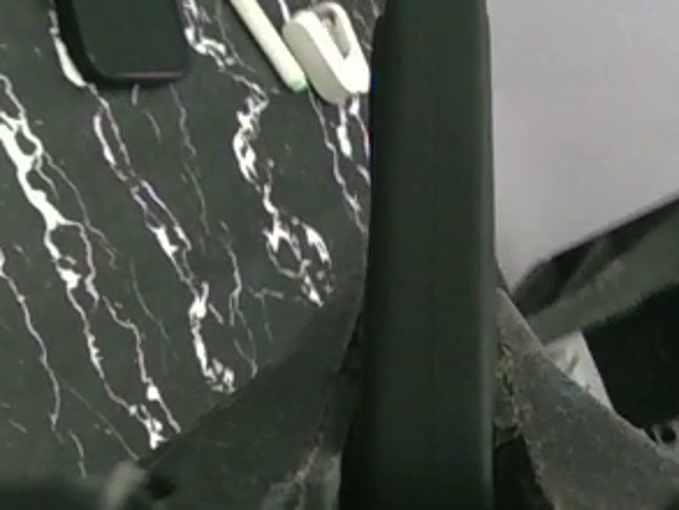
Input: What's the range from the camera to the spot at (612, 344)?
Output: ~29.9 centimetres.
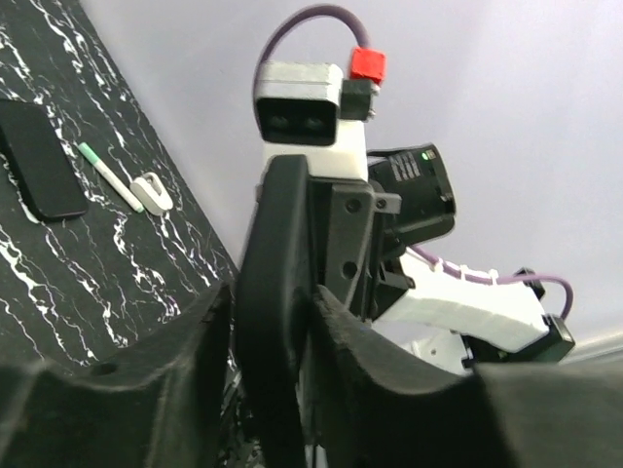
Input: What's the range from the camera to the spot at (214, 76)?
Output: ~74.1 centimetres.
